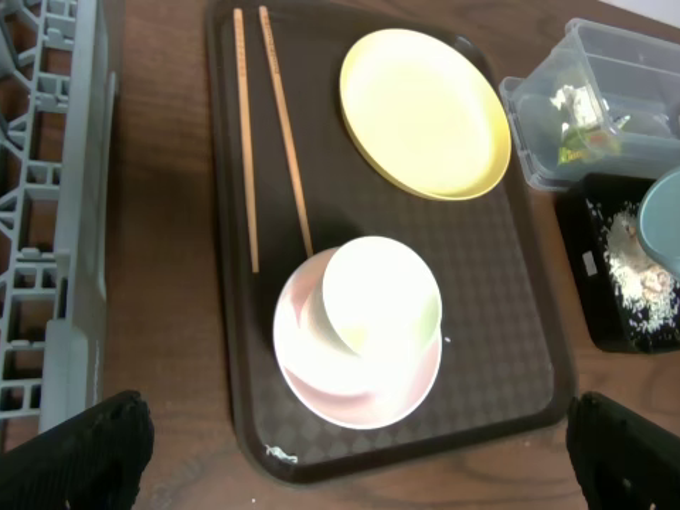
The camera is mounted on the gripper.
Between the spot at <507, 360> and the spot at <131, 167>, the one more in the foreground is the spot at <131, 167>.
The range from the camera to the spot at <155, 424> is 285 millimetres.
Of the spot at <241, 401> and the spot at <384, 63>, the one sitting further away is the spot at <384, 63>.
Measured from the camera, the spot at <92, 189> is 247 millimetres away.
